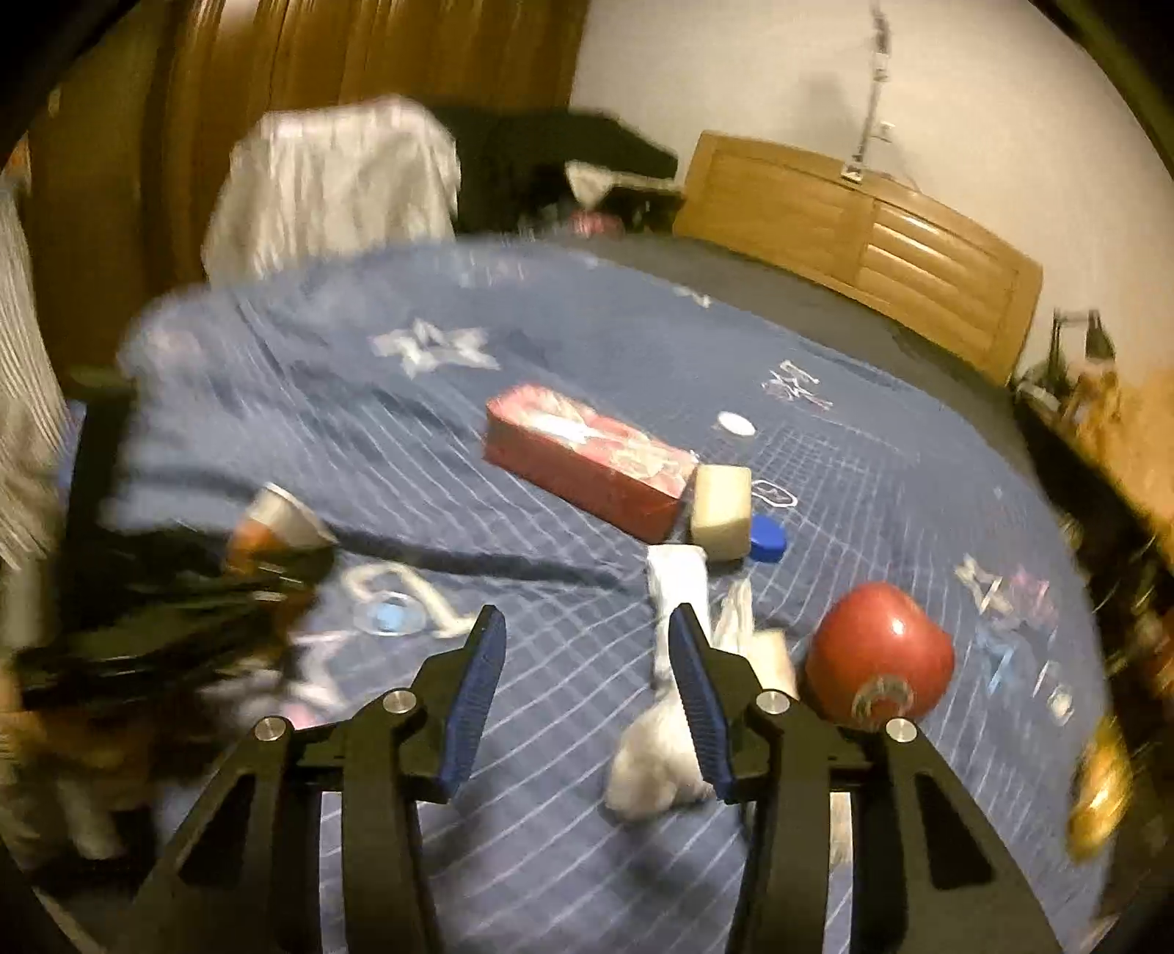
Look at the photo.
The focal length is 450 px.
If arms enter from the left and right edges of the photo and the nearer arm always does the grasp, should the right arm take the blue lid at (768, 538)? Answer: Yes
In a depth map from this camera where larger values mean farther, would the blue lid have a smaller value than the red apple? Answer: No
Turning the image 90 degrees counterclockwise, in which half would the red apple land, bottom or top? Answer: Top
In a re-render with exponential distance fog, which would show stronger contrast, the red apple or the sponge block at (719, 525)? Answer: The red apple
